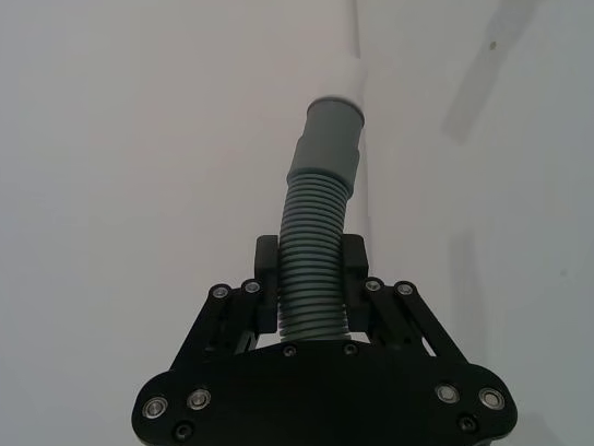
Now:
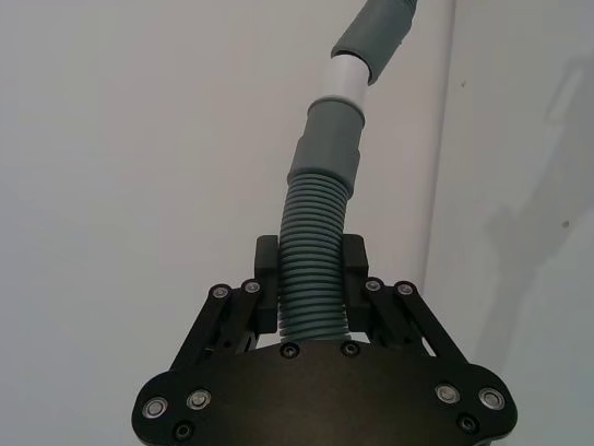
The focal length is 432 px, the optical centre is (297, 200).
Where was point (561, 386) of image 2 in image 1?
[484, 216]
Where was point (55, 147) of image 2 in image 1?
out of view
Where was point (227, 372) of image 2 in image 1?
on the gripper
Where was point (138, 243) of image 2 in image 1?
[16, 162]
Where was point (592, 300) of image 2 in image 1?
[510, 122]
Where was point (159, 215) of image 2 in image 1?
[33, 126]
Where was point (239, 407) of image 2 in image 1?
on the gripper
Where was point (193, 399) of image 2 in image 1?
on the gripper
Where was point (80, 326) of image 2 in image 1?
out of view
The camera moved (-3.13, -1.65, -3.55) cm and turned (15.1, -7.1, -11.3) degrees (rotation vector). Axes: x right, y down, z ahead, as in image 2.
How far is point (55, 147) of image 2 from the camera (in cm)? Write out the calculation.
Match in image 1: out of view, so can't triangulate
Depth by eye ≈ 41.3 cm
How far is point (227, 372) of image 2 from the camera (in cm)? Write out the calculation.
Match in image 1: it moves with the camera, so can't triangulate
Depth by eye ≈ 10.4 cm
